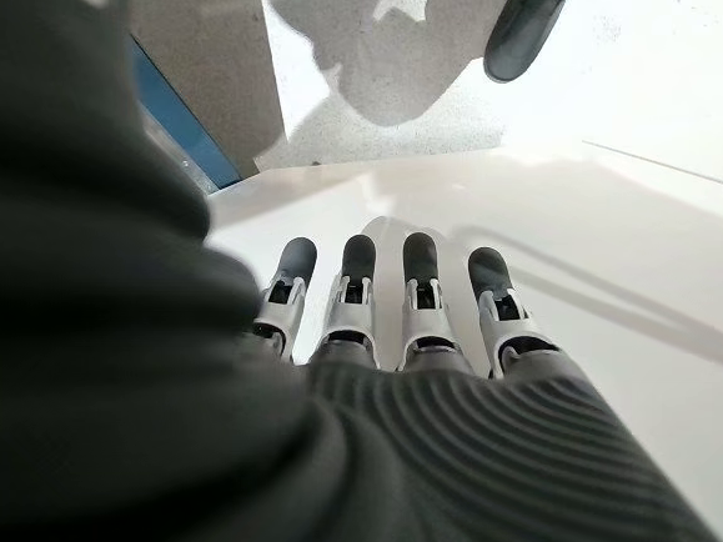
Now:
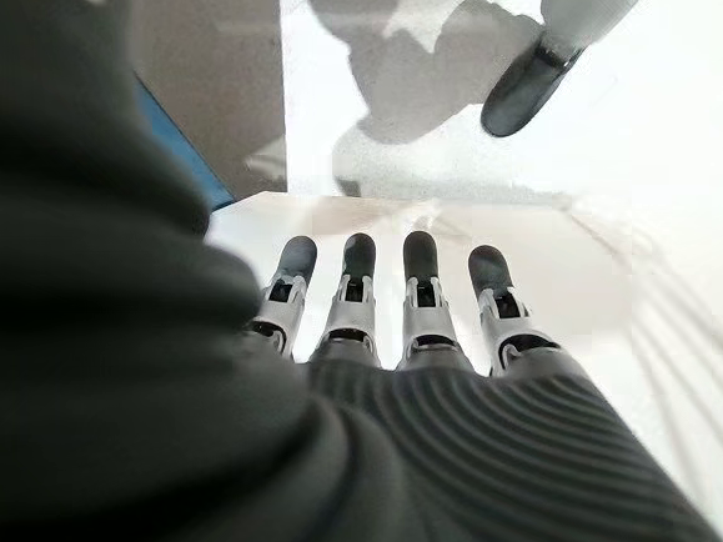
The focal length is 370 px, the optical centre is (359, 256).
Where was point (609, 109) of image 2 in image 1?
[612, 34]
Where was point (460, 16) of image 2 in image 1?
out of view
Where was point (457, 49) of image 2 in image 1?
out of view
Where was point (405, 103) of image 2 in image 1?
[399, 59]
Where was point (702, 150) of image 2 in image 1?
[712, 64]
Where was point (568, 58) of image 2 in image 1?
out of view
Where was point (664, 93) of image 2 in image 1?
[666, 9]
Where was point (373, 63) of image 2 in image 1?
[362, 22]
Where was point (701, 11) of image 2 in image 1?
out of view
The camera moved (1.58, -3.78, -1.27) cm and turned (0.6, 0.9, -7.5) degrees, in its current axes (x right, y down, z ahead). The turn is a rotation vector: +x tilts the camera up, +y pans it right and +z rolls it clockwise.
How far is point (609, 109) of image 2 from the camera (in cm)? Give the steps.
In image 1: (612, 34)
Lens distortion: small
Without the rotation = (612, 34) rotated by (-0.6, -0.9, 7.5) degrees = (628, 75)
Parallax in y = 75 − 109 = -34 px
Pixels from centre = 75 − 256 = -181 px
Depth = (focal length × move down − pixels from centre × move ahead) / parallax = (370 × (-3.78) − (-181) × (-1.27)) / (-34) = (-1398.6 − 229.87) / (-34) = -1628.47 / (-34) = 47.9 cm
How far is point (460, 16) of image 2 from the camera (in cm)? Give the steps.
In image 1: out of view, so can't triangulate
Depth by eye ≈ 46.5 cm
